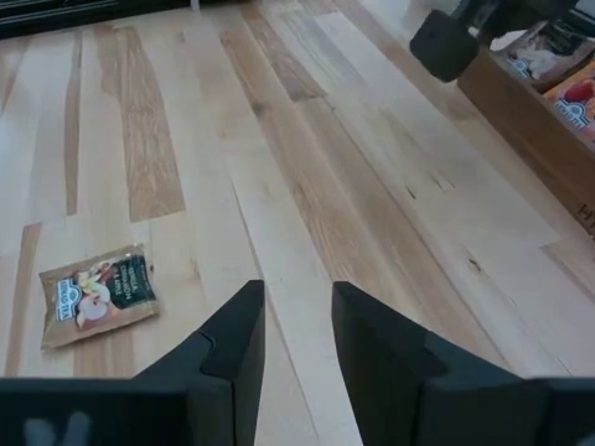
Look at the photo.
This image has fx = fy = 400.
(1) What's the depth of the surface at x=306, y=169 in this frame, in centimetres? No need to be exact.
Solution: 36 centimetres
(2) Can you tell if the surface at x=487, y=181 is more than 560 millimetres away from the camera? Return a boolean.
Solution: false
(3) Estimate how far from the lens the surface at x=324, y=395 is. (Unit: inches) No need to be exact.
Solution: 9 inches
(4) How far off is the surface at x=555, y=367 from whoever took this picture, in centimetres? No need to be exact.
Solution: 25 centimetres
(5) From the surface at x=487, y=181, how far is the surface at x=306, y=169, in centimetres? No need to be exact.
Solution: 15 centimetres
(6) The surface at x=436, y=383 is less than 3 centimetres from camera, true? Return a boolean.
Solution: false
